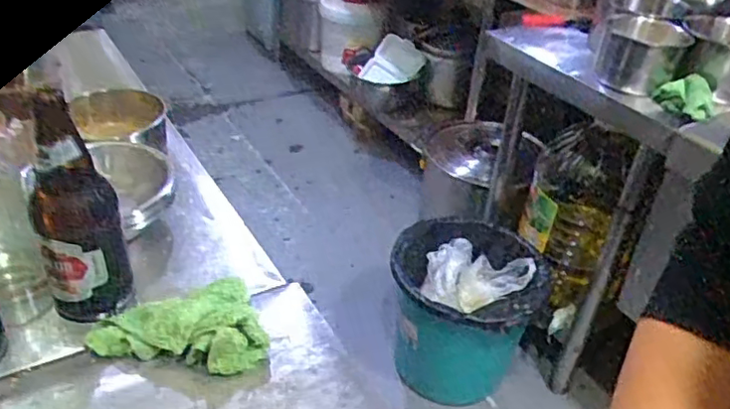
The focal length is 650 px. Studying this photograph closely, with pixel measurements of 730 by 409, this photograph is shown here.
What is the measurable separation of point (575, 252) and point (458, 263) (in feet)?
0.90

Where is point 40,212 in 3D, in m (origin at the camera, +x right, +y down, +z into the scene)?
(-0.284, 0.007, 0.568)

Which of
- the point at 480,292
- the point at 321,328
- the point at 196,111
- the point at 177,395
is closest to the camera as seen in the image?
the point at 177,395

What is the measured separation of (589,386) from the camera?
1.67 meters

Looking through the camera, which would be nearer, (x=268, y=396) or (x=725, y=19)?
(x=268, y=396)

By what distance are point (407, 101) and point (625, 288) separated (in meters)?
1.55

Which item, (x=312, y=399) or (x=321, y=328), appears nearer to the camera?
(x=312, y=399)

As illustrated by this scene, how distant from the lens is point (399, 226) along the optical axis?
2.29 meters

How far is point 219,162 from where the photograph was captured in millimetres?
2483

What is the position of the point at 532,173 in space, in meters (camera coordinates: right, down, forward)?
(0.426, -0.080, 1.653)

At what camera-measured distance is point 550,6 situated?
160.6 centimetres

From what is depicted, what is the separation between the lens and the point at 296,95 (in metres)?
2.94

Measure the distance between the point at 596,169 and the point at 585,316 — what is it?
1.114 feet

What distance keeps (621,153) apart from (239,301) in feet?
3.27

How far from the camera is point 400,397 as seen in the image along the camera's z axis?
1607 millimetres

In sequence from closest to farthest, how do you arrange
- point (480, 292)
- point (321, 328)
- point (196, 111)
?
point (321, 328), point (480, 292), point (196, 111)

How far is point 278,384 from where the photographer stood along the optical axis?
0.58 meters

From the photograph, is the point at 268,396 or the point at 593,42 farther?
the point at 593,42

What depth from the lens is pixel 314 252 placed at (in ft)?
6.85

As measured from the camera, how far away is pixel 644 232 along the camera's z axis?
4.349 feet

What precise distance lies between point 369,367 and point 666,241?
2.545ft

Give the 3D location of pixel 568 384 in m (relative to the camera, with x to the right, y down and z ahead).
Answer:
(0.521, 0.463, 1.668)

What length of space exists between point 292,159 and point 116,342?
201.0cm
